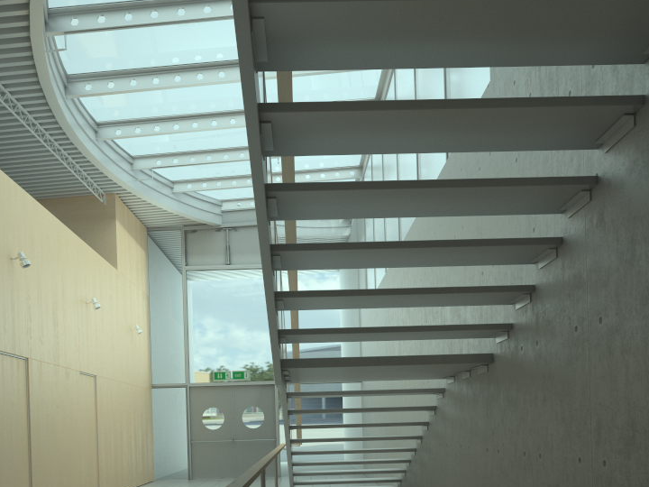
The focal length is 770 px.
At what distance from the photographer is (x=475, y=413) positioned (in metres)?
5.93

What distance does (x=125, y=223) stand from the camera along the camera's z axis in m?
15.5

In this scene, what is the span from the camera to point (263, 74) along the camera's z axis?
456 centimetres

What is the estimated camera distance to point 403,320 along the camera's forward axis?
1012 centimetres

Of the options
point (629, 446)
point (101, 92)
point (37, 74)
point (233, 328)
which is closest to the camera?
point (629, 446)

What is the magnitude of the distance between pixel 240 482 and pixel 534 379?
2079 mm

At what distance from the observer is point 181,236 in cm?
1767

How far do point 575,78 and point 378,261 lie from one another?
4.28ft

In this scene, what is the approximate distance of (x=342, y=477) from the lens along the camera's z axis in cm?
1578

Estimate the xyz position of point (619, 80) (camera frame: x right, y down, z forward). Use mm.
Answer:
(1242, -657, 3498)

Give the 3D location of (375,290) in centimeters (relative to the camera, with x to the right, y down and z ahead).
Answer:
(30, 28, 451)

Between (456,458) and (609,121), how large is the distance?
400 cm

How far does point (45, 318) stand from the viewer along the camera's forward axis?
33.1 feet

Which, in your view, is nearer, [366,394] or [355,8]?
[355,8]

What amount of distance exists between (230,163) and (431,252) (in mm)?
11545

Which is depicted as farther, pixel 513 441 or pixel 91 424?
pixel 91 424

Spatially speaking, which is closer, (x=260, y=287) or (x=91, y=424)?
(x=91, y=424)

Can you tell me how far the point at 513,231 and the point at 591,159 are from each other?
131cm

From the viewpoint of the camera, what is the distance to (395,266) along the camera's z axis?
4.51m

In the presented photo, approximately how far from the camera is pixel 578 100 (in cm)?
323

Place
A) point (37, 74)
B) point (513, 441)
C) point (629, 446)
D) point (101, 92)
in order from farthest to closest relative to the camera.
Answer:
point (101, 92) → point (37, 74) → point (513, 441) → point (629, 446)

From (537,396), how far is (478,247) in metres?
0.99

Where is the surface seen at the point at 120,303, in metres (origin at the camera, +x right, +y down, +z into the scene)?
(-3.82, 1.11, 14.45)
